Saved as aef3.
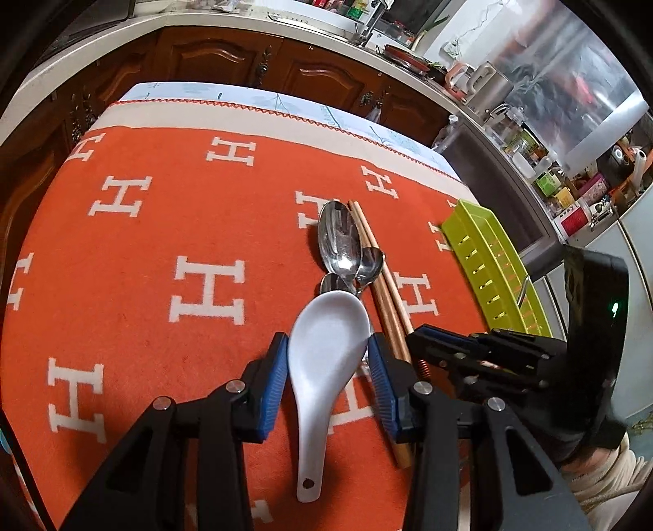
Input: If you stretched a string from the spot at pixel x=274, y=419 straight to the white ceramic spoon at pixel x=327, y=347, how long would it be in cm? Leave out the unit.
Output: 5.0
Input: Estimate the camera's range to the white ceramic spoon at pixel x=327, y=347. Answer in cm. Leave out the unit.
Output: 12.3
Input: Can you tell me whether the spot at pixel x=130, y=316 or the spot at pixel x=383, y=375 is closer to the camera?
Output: spot at pixel x=383, y=375
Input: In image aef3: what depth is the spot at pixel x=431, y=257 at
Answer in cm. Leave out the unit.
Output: 26.0
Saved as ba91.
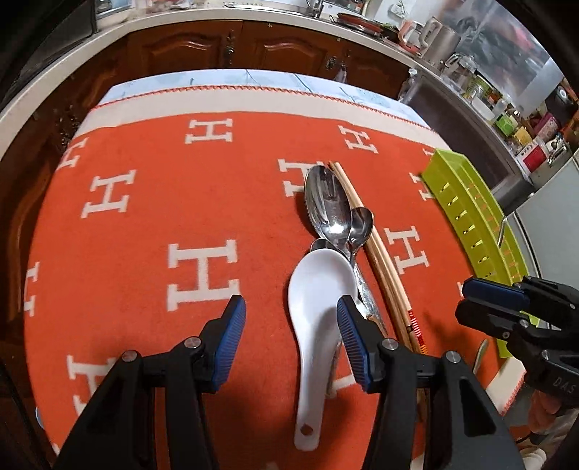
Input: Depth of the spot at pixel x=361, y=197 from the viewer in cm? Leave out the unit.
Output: 19.9
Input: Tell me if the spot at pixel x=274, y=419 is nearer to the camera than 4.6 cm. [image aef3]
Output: No.
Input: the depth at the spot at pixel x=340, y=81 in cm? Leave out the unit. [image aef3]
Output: 63.0
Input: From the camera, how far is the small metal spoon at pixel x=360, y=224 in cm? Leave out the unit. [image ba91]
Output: 16.2
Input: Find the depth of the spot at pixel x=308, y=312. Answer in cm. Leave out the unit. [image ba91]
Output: 13.3
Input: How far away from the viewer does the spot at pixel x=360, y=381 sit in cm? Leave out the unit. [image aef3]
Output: 15.7
